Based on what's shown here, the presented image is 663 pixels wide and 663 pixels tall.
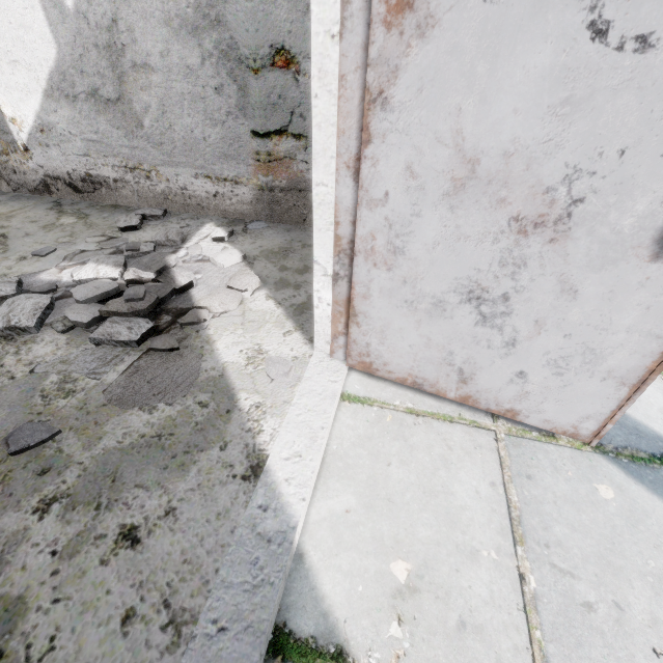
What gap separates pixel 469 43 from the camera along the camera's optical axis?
0.90 metres

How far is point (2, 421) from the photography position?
58.2 inches

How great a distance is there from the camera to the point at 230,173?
10.6 ft

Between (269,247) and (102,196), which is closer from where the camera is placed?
(269,247)

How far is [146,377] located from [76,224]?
2.57 metres

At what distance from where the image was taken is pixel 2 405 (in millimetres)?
1549

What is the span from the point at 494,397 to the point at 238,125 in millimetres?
3020

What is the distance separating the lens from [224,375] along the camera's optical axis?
68.3 inches

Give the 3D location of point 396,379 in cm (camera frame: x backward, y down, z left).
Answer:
(-171, 25, -34)

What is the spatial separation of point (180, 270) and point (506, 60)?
2.20 metres

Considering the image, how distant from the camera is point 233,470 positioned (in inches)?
52.2

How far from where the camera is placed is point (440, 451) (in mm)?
1526

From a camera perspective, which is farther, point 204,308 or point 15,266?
point 15,266

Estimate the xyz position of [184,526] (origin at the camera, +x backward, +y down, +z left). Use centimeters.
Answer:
(-116, 68, 52)

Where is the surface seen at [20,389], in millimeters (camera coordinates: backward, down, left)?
(-1624, 285, 1525)

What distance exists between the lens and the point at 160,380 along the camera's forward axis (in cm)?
168

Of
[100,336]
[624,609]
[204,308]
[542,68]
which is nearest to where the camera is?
[542,68]

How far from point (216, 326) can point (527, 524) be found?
6.03 ft

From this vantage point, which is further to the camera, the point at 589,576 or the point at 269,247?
the point at 269,247

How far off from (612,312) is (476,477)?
83 centimetres

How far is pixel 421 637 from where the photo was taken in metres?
1.02

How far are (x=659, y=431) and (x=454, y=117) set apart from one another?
181 cm

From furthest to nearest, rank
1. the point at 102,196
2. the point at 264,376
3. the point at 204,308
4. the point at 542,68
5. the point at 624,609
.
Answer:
the point at 102,196, the point at 204,308, the point at 264,376, the point at 624,609, the point at 542,68
